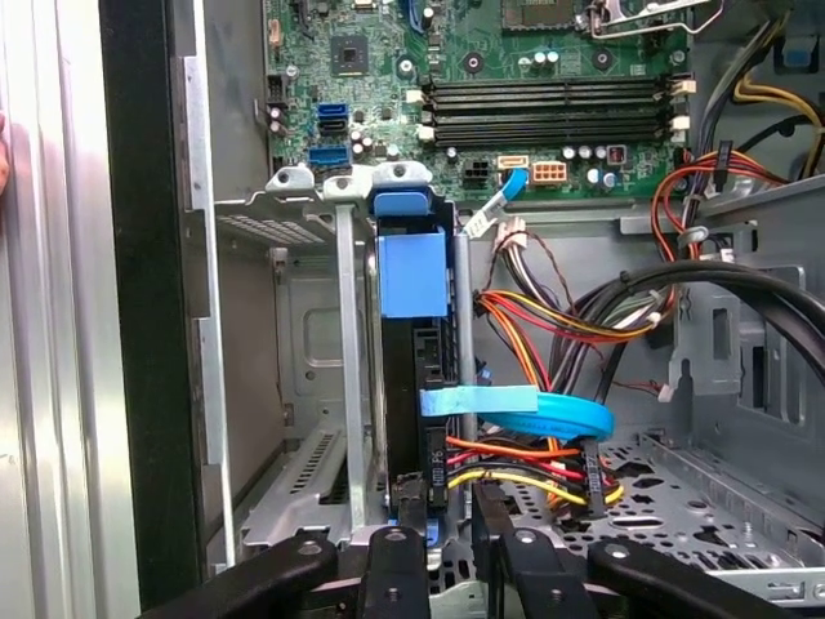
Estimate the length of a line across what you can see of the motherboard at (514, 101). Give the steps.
Physical size ≈ 23.4 cm
Opposite edges: (267, 101), (676, 101)
Apparent size = 676 − 267 = 409 px
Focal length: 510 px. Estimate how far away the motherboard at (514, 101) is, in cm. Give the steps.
Distance from the camera = focal length × physical size / apparent size = 510 × 23.4 / 409 = 29.2 cm
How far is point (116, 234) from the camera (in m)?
0.145
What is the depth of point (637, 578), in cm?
9.9
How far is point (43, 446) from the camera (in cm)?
32.5
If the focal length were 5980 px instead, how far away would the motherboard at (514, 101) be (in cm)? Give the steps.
Distance from the camera = focal length × physical size / apparent size = 5980 × 23.4 / 409 = 342.1 cm
